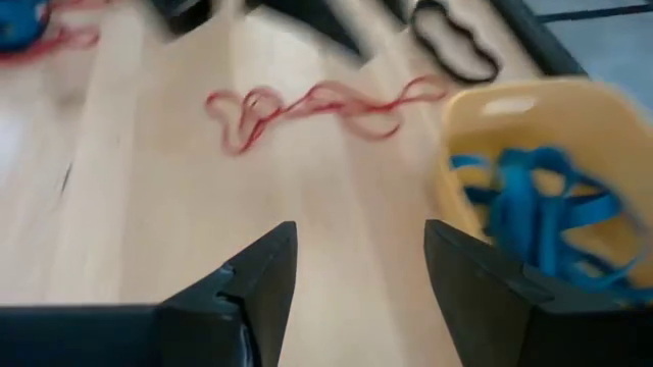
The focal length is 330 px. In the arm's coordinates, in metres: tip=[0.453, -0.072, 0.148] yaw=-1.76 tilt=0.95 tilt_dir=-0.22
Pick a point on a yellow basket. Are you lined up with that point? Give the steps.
Yellow basket: at (567, 113)
Going straight down, the gripper lands at: (331, 323)
Error right in the picture: about 0.186 m
Error up in the picture: about 0.146 m
Picture right, in the arm's axes = (cos(yaw), sin(yaw)) = (cos(-1.76), sin(-1.76)) = (-0.188, -0.982)
Picture up, in the arm's axes = (-sin(yaw), cos(yaw)) = (0.982, -0.188)
Move = error right * picture right + error up * picture up = 0.186 * (-0.188, -0.982) + 0.146 * (0.982, -0.188) = (0.108, -0.210) m
Target = tip + move = (0.453, -0.072) + (0.108, -0.210) = (0.561, -0.282) m
Length of the move = sqrt(0.108^2 + (-0.210)^2) = 0.236 m
Lined up (within 0.02 m)? 0.236 >= 0.02, so no
